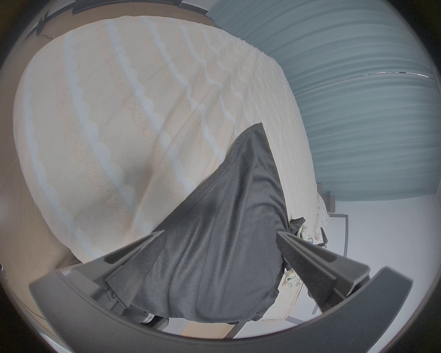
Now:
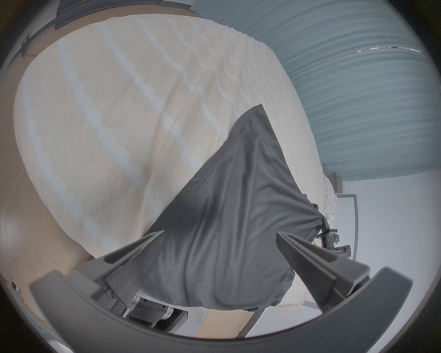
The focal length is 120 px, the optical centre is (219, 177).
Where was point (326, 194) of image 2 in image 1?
[318, 212]
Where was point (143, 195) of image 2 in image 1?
[134, 214]
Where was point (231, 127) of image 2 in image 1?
[229, 148]
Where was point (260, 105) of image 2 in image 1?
[260, 123]
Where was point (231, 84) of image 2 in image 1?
[235, 102]
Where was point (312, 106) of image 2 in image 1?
[313, 125]
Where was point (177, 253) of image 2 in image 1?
[163, 270]
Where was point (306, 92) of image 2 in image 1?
[309, 111]
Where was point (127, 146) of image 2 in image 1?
[122, 165]
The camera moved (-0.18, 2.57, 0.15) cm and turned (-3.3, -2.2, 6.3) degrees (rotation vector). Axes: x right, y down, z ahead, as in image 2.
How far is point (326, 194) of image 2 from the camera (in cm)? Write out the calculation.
In image 1: (318, 212)
Lens distortion: too large to triangulate
Estimated depth ≈ 107.2 cm
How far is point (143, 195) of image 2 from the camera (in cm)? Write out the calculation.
In image 1: (134, 214)
Lens distortion: too large to triangulate
Estimated depth ≈ 12.0 cm
